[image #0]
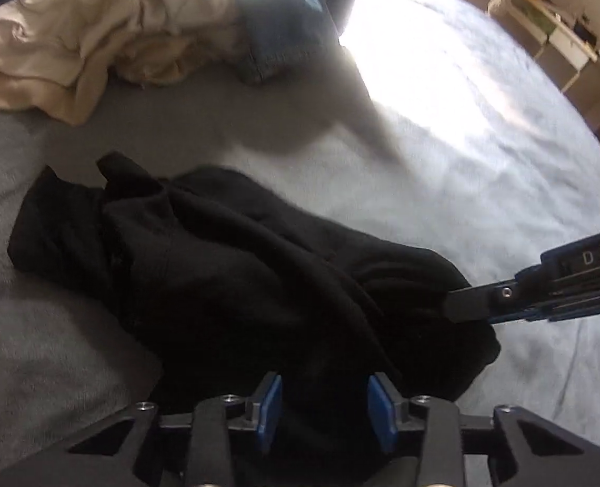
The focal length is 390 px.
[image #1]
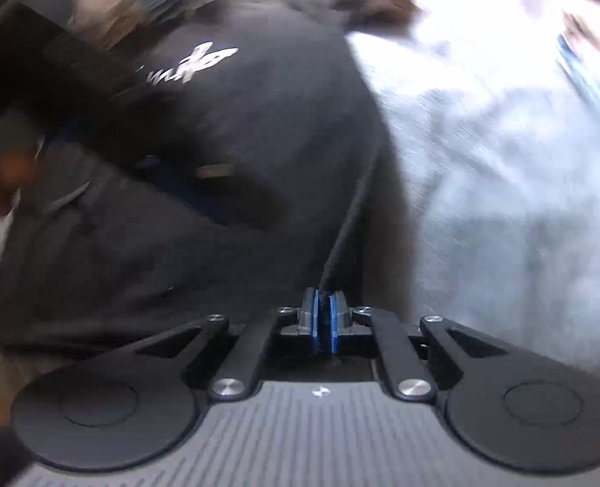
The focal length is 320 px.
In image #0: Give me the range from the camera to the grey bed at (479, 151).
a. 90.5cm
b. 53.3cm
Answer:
b.
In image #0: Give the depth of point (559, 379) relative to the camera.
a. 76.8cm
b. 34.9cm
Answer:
b.
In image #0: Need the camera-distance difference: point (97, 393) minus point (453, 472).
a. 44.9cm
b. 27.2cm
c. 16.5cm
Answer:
c.
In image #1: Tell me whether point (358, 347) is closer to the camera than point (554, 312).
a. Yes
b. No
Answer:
a.
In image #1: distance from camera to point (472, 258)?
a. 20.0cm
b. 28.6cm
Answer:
a.
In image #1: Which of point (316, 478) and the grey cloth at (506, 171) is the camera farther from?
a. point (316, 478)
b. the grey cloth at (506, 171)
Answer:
b.
